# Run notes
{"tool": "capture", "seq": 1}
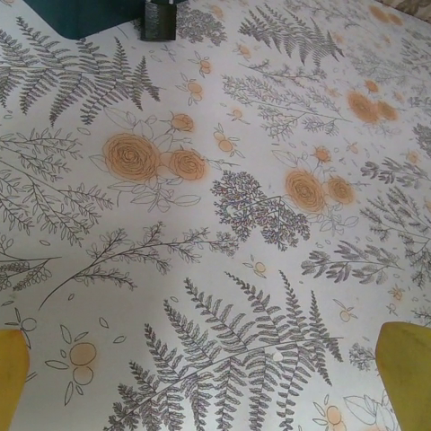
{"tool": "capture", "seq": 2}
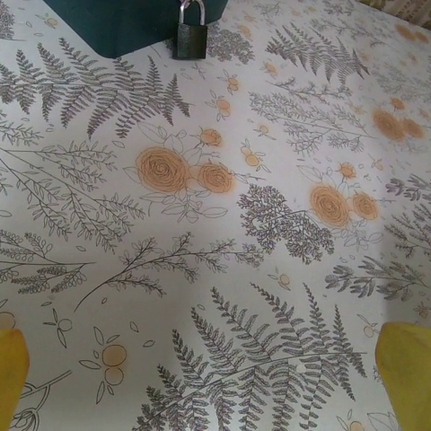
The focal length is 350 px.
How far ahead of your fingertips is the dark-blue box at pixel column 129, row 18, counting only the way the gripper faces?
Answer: 23.3 centimeters
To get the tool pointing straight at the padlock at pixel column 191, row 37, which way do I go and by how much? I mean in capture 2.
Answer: left 0.5 centimeters / up 8.0 centimeters
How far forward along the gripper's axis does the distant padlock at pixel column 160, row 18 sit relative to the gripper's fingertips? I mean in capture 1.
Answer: 26.6 centimeters
